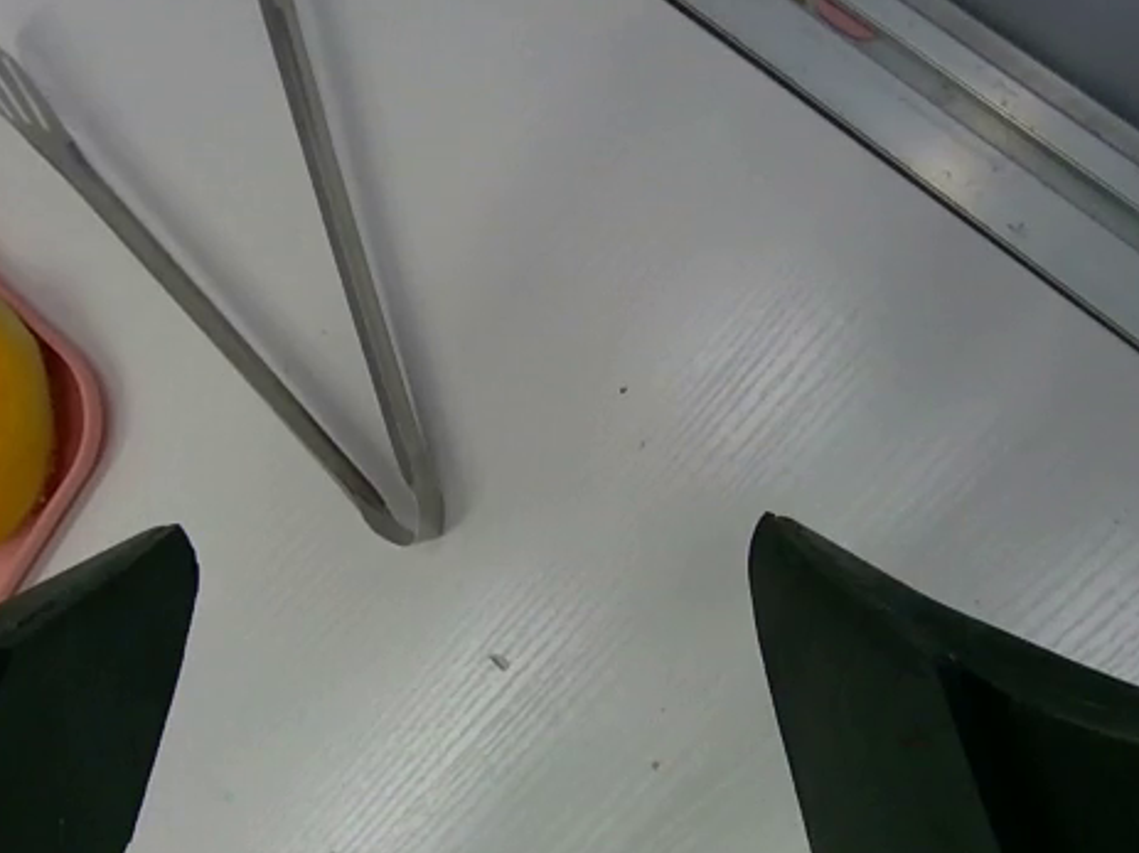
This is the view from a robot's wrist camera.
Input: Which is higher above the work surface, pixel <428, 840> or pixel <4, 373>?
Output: Pixel <4, 373>.
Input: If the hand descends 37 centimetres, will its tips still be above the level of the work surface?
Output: No.
